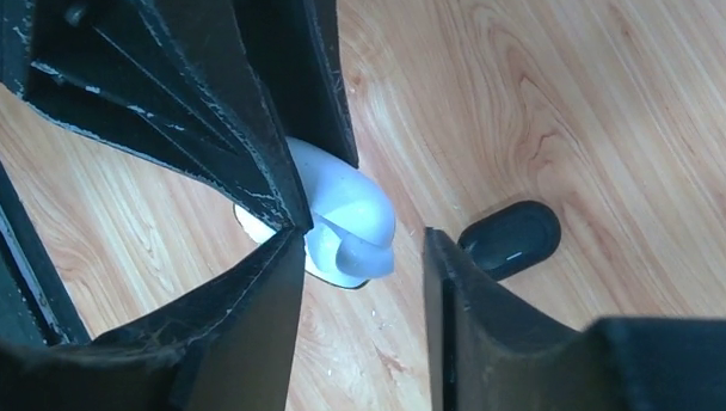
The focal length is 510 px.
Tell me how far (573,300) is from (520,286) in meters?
0.035

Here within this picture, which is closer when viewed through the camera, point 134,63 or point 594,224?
point 134,63

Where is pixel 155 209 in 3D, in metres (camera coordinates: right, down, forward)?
(-0.154, 0.003, 0.388)

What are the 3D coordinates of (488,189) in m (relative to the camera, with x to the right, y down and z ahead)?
(0.083, -0.011, 0.336)

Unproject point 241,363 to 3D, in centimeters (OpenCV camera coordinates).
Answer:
(-2.2, 2.8, 9.4)

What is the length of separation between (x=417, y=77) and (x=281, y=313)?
247 mm

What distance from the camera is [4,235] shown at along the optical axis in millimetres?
424

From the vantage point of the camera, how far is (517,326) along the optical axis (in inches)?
2.97

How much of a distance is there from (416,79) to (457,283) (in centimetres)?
26.2

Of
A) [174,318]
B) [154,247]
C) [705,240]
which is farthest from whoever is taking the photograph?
[154,247]

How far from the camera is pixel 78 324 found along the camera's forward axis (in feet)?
1.362

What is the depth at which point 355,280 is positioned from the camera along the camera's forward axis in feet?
0.539

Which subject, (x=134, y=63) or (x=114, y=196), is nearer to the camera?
(x=134, y=63)

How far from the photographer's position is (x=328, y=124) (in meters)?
0.146

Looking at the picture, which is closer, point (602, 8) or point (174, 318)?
point (174, 318)

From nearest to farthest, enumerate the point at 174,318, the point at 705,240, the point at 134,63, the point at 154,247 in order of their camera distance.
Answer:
the point at 174,318 < the point at 134,63 < the point at 705,240 < the point at 154,247

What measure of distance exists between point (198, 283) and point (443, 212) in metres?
0.188

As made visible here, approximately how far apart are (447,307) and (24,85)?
107 mm

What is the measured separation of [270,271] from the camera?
11.4cm

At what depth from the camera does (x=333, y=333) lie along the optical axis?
0.367 metres

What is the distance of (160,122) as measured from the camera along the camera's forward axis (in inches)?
5.05

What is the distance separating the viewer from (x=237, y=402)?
0.091 metres

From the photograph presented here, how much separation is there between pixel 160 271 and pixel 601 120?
0.328 m
